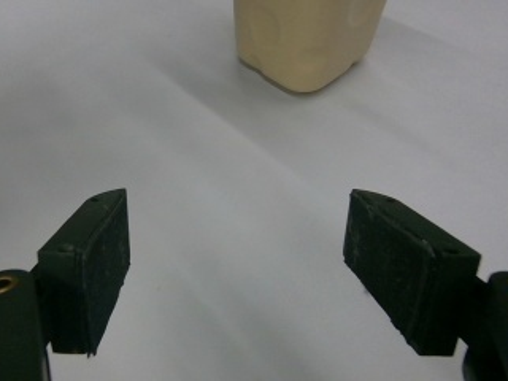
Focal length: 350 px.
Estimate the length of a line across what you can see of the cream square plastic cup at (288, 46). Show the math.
Actual span ≈ 9.2 cm
Endpoints: (237, 46), (369, 46)
Span in the image = 369 - 237 = 132 px
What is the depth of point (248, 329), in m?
0.167
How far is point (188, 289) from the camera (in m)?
0.181
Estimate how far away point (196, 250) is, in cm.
19.2
